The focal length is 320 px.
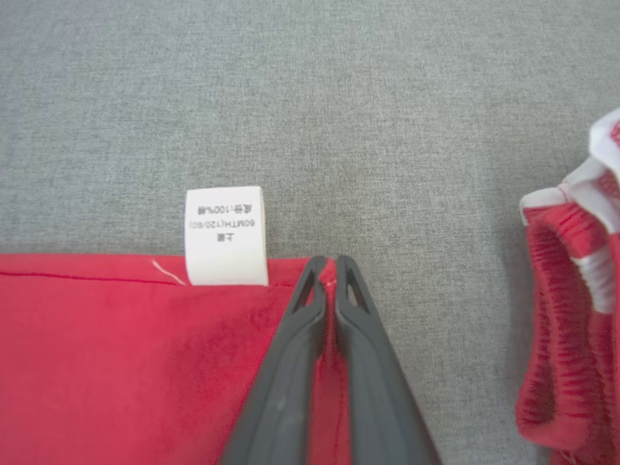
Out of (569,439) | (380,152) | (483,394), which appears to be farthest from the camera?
(380,152)

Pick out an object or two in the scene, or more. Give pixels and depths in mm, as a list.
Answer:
- white care label [225, 236]: 103 mm

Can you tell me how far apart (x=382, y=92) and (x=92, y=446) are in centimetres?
18.4

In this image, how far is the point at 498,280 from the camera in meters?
0.122

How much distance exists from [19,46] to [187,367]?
0.621 ft

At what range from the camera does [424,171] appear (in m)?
0.136

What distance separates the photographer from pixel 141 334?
12.6 centimetres

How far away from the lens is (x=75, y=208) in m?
0.140

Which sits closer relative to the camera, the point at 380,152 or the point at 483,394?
the point at 483,394

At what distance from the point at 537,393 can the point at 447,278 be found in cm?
4.8

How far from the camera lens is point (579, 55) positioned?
0.155m

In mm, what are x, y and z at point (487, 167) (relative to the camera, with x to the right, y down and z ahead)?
(79, -29, 135)

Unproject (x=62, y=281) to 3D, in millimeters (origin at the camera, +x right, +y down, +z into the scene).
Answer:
(-97, 19, 132)

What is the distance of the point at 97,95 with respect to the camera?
156mm

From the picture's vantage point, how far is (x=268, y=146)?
0.467 feet

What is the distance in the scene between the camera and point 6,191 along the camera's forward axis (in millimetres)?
144

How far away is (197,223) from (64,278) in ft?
0.234

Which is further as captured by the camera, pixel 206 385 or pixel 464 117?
pixel 464 117
